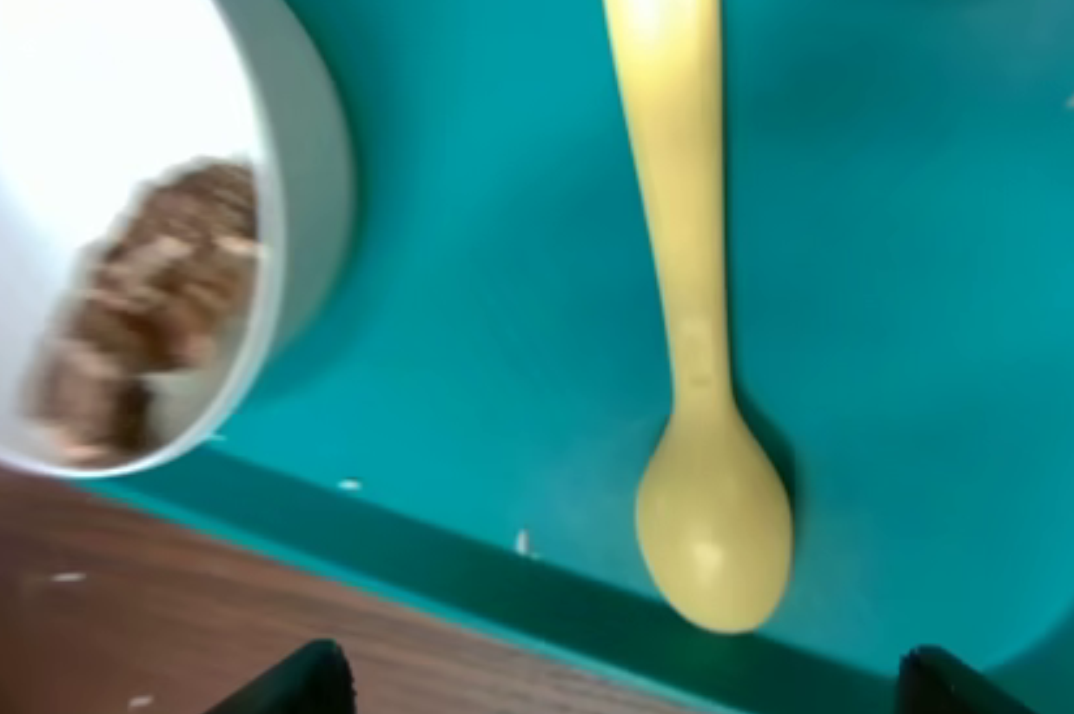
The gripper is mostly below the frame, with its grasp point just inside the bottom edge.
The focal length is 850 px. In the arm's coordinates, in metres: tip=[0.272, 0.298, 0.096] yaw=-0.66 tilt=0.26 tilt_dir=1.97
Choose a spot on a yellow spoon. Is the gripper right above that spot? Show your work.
Yellow spoon: at (712, 512)
Where the gripper would land: (717, 423)
Gap right in the picture ≈ 0.001 m
Gap up in the picture ≈ -0.019 m
Picture right, in the arm's axes = (cos(yaw), sin(yaw)) = (cos(-0.66), sin(-0.66)) = (0.790, -0.613)
Picture up, in the arm's axes = (-sin(yaw), cos(yaw)) = (0.613, 0.790)
Move = gap right * picture right + gap up * picture up = 0.001 * (0.790, -0.613) + (-0.019) * (0.613, 0.790) = (-0.011, -0.016) m
Target = tip + move = (0.272, 0.298) + (-0.011, -0.016) = (0.261, 0.282) m
Distance to move = sqrt((-0.011)^2 + (-0.016)^2) = 0.019 m
Lined up (within 0.02 m)? 0.019 < 0.02, so yes
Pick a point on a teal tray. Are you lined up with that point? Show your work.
Teal tray: at (1059, 290)
Where the gripper would land: (717, 423)
Gap right in the picture ≈ 0.064 m
Gap up in the picture ≈ 0.029 m
Picture right, in the arm's axes = (cos(yaw), sin(yaw)) = (cos(-0.66), sin(-0.66)) = (0.790, -0.613)
Picture up, in the arm's axes = (-sin(yaw), cos(yaw)) = (0.613, 0.790)
Move = gap right * picture right + gap up * picture up = 0.064 * (0.790, -0.613) + 0.029 * (0.613, 0.790) = (0.068, -0.016) m
Target = tip + move = (0.272, 0.298) + (0.068, -0.016) = (0.340, 0.282) m
Distance to move = sqrt(0.068^2 + (-0.016)^2) = 0.070 m
Lined up (within 0.02 m)? 0.070 >= 0.02, so no
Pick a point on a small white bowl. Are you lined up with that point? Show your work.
Small white bowl: at (45, 56)
Where the gripper would land: (717, 423)
Gap right in the picture ≈ -0.148 m
Gap up in the picture ≈ 0.074 m
Picture right, in the arm's axes = (cos(yaw), sin(yaw)) = (cos(-0.66), sin(-0.66)) = (0.790, -0.613)
Picture up, in the arm's axes = (-sin(yaw), cos(yaw)) = (0.613, 0.790)
Move = gap right * picture right + gap up * picture up = -0.148 * (0.790, -0.613) + 0.074 * (0.613, 0.790) = (-0.072, 0.149) m
Target = tip + move = (0.272, 0.298) + (-0.072, 0.149) = (0.200, 0.447) m
Distance to move = sqrt((-0.072)^2 + 0.149^2) = 0.165 m
Lined up (within 0.02 m)? 0.165 >= 0.02, so no
